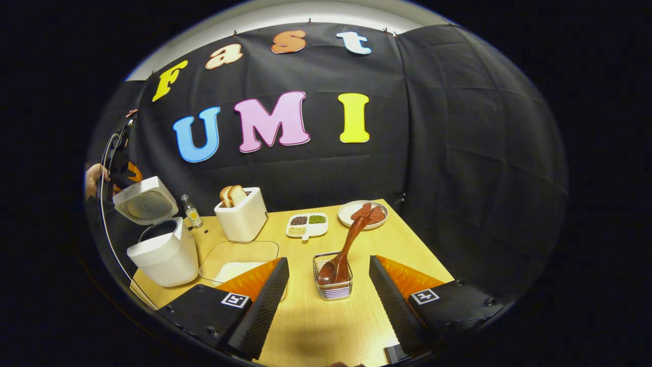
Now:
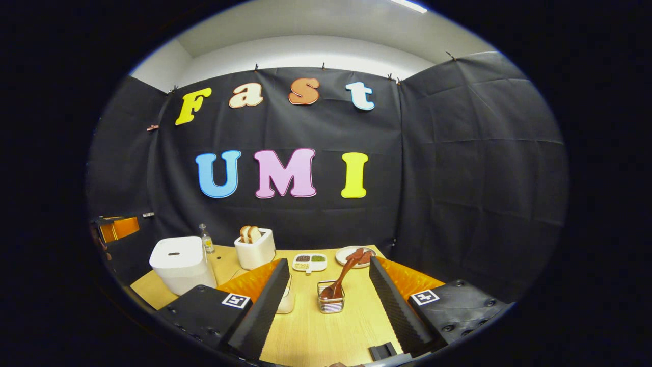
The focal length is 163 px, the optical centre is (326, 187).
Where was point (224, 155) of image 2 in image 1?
[202, 114]
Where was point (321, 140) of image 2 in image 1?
[311, 83]
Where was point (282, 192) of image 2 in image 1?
[270, 142]
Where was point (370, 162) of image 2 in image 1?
[372, 104]
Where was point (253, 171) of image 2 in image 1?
[234, 124]
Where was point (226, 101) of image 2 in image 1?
[202, 65]
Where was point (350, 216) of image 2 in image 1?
[352, 164]
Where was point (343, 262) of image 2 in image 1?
[348, 222]
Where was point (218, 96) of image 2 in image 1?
[194, 64]
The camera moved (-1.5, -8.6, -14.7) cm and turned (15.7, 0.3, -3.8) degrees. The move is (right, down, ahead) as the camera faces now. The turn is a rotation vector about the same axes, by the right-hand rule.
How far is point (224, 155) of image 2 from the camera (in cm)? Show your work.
Match in image 1: (202, 114)
Lens distortion: too large to triangulate
Estimated depth ≈ 82.7 cm
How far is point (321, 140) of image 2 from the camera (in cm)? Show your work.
Match in image 1: (311, 83)
Lens distortion: too large to triangulate
Estimated depth ≈ 95.2 cm
